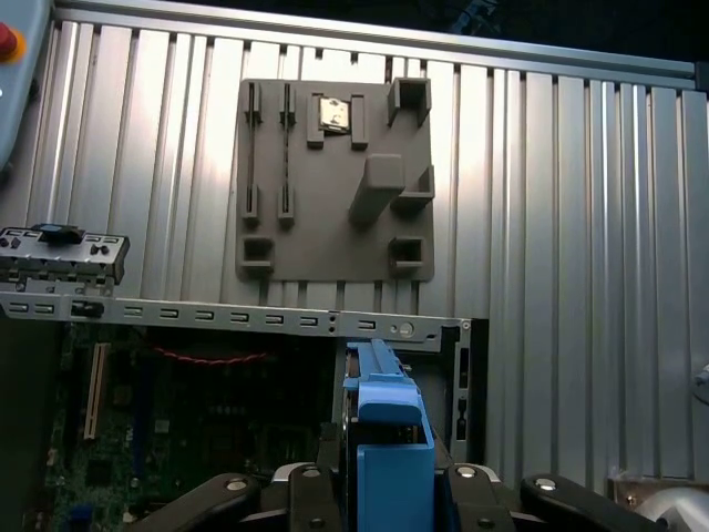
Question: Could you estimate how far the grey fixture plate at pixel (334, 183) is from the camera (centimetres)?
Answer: 46.6

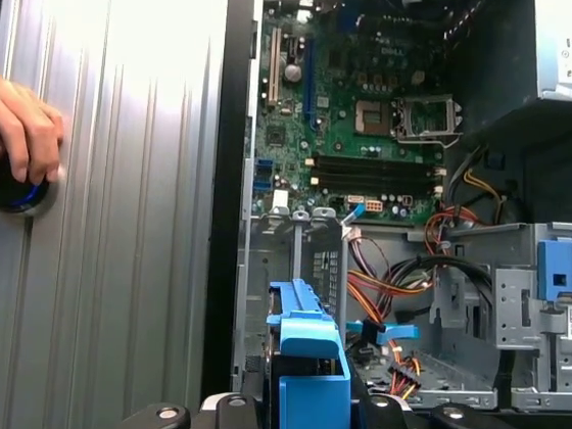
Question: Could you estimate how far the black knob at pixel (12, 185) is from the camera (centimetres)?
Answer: 39.1

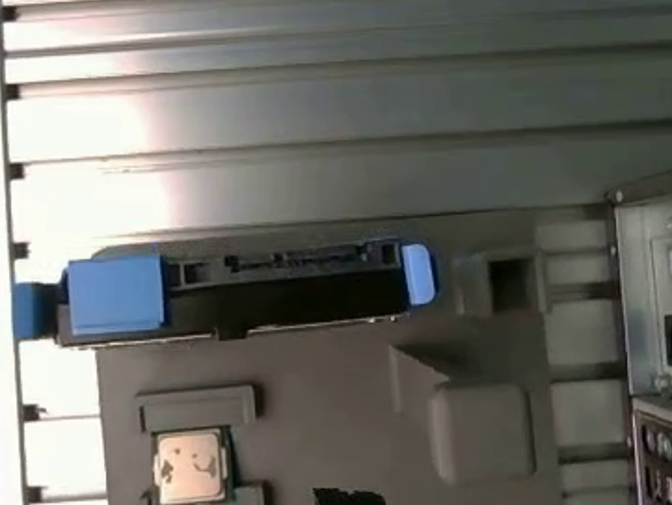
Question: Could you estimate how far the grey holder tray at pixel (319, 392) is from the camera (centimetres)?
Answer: 35.7

